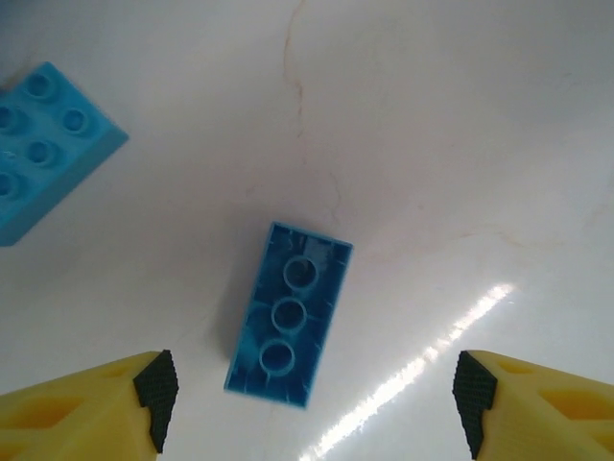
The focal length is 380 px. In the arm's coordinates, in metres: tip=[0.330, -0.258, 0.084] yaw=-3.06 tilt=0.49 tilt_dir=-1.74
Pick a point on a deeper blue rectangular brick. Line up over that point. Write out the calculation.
Deeper blue rectangular brick: pixel (288, 312)
Going straight down, the gripper lands at: (297, 328)
Error right in the picture ≈ -0.003 m
Error up in the picture ≈ 0.005 m
Picture right, in the arm's axes = (cos(yaw), sin(yaw)) = (cos(-3.06), sin(-3.06)) = (-0.997, -0.082)
Picture up, in the arm's axes = (-sin(yaw), cos(yaw)) = (0.082, -0.997)
Move = error right * picture right + error up * picture up = -0.003 * (-0.997, -0.082) + 0.005 * (0.082, -0.997) = (0.003, -0.005) m
Goal = tip + move = (0.330, -0.258) + (0.003, -0.005) = (0.333, -0.263) m
Distance to move = sqrt(0.003^2 + (-0.005)^2) = 0.006 m
Lined up before moving (within 0.02 m)? 0.006 < 0.02, so yes
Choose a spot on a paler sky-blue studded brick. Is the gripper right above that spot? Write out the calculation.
Paler sky-blue studded brick: pixel (43, 144)
Going straight down, the gripper lands at: (297, 328)
Error right in the picture ≈ -0.088 m
Error up in the picture ≈ 0.066 m
Picture right, in the arm's axes = (cos(yaw), sin(yaw)) = (cos(-3.06), sin(-3.06)) = (-0.997, -0.082)
Picture up, in the arm's axes = (-sin(yaw), cos(yaw)) = (0.082, -0.997)
Move = error right * picture right + error up * picture up = -0.088 * (-0.997, -0.082) + 0.066 * (0.082, -0.997) = (0.093, -0.059) m
Goal = tip + move = (0.330, -0.258) + (0.093, -0.059) = (0.423, -0.317) m
Distance to move = sqrt(0.093^2 + (-0.059)^2) = 0.110 m
Lined up (within 0.02 m)? 0.110 >= 0.02, so no
